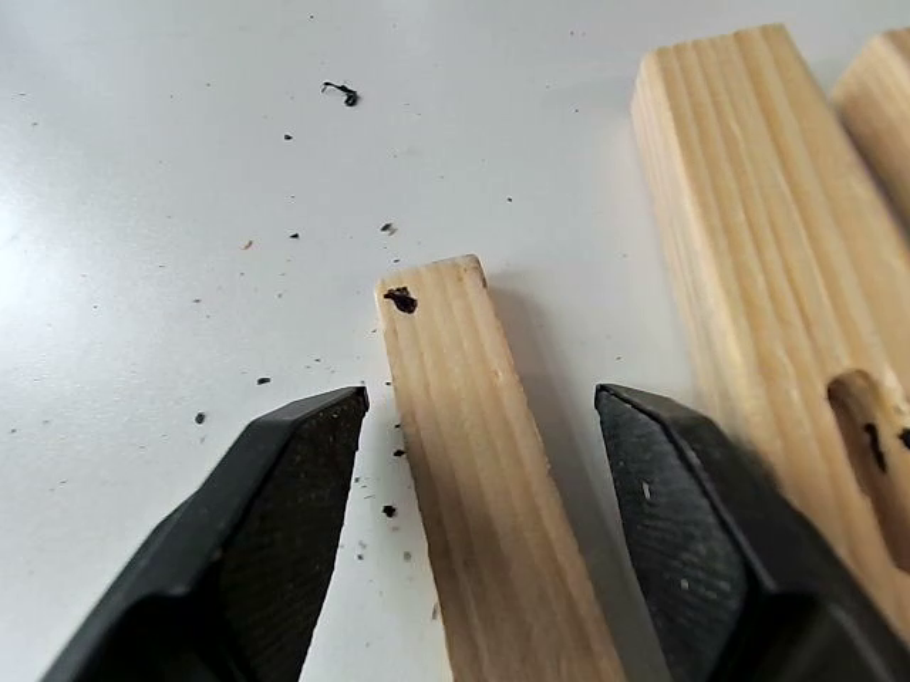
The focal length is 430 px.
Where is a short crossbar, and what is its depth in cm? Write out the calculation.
Pixel: (477, 485)
Endpoints: (420, 508), (547, 463)
Size in pixels = sqrt((547 - 420)^2 + (508 - 463)^2) = 135 px
Real size ≈ 2.7 cm
Depth = focal length * real size / size in pixels = 430 * 2.7 / 135 = 8.6 cm
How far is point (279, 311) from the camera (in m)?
0.112
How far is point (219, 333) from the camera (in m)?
0.111
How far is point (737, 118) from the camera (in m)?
0.102
